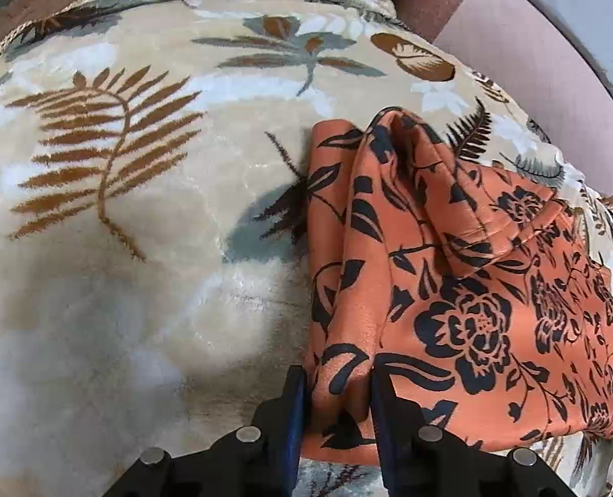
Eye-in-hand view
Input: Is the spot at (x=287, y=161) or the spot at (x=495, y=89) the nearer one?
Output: The spot at (x=287, y=161)
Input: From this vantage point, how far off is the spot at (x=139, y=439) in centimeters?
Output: 10 cm
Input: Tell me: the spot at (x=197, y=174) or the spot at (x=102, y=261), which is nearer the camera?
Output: The spot at (x=102, y=261)
